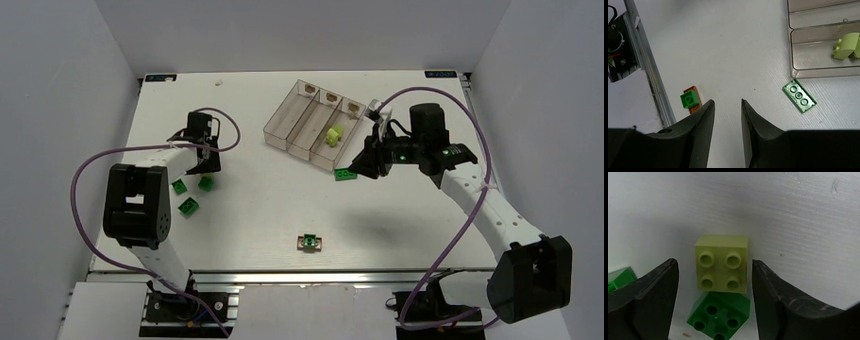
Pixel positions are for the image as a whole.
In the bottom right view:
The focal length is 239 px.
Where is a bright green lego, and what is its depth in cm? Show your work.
Pixel: (718, 316)
Edge pixels: (698, 299), (741, 326)
Apparent size = sqrt((741 - 698)^2 + (326 - 299)^2) = 51 px
True size: about 3.3 cm
Distance = focal length * true size / apparent size = 239 * 3.3 / 51 = 15.5 cm
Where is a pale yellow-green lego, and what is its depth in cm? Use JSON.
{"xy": [722, 263], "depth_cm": 14.0}
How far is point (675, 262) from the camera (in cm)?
14.2
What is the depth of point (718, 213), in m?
0.15
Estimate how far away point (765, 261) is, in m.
0.16
